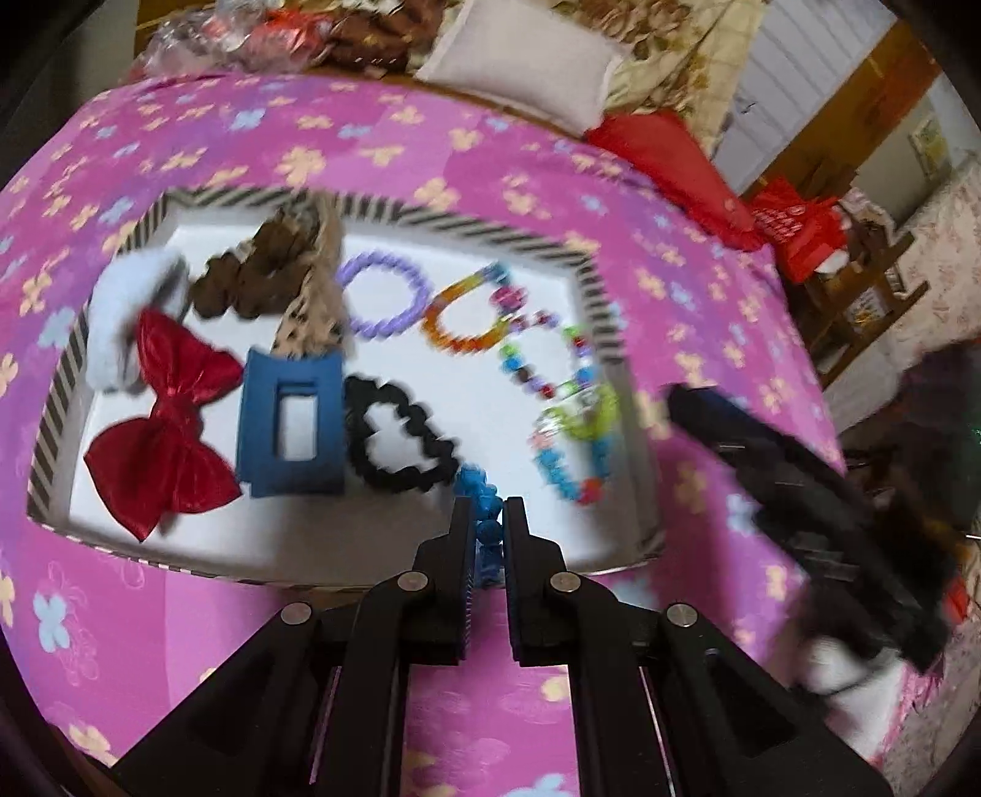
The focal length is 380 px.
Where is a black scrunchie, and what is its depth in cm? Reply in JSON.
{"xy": [362, 394], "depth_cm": 16.8}
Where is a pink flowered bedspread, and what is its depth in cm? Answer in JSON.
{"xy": [713, 303], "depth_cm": 41.7}
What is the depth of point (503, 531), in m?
0.110
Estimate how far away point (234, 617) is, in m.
0.122
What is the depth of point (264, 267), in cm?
17.8
